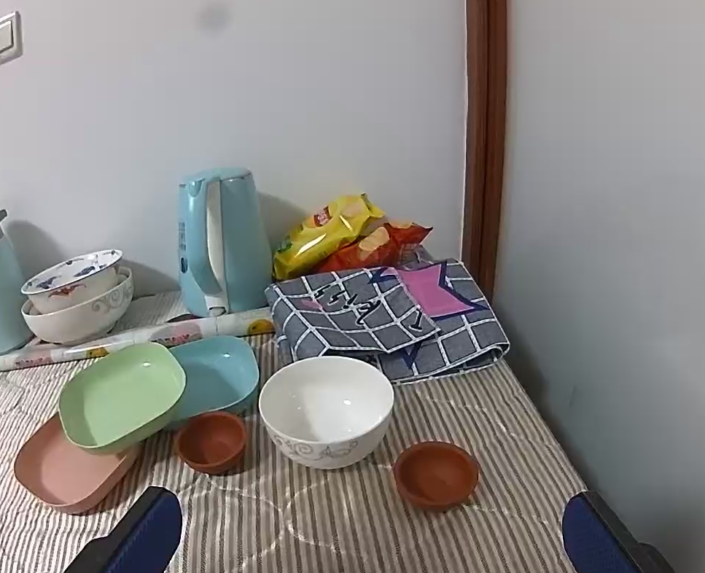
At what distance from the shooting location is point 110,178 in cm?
66.8

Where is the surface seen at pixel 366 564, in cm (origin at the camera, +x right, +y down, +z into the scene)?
(0.9, 21.2, 29.7)

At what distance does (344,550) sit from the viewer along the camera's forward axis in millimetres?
310

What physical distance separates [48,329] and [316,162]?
0.49 metres

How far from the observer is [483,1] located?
1.998 feet

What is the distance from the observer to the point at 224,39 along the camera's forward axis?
61.9 centimetres

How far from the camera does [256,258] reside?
63.3cm

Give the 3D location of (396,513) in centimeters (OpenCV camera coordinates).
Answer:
(3.6, 18.9, 34.1)

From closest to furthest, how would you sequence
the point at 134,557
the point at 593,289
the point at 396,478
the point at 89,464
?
the point at 134,557 → the point at 396,478 → the point at 89,464 → the point at 593,289

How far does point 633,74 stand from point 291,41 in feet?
1.63

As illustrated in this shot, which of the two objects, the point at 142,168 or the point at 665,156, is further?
the point at 142,168

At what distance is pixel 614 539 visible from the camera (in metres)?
0.07

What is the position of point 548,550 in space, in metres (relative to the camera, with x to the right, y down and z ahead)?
(0.161, 0.210, 0.294)

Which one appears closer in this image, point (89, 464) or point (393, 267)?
point (89, 464)

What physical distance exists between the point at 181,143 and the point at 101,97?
0.17m

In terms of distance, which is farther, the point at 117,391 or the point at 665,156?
the point at 117,391

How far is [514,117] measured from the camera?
65.3 cm

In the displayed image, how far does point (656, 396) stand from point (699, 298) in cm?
12.8

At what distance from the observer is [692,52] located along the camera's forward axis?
0.929ft

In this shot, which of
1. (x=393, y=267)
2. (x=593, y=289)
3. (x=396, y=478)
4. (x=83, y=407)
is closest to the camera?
(x=396, y=478)

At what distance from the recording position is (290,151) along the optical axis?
2.341ft

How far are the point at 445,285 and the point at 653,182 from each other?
11.65 inches

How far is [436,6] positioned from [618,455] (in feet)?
2.40
